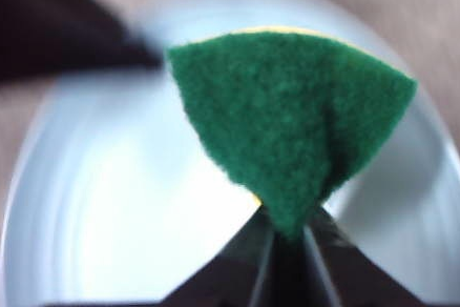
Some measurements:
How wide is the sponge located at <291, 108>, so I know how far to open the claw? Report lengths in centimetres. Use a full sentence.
To grasp the sponge located at <291, 108>, the gripper must open about 4.8 cm.
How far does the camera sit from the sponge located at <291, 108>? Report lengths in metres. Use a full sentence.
The depth of the sponge located at <291, 108> is 0.110 m.
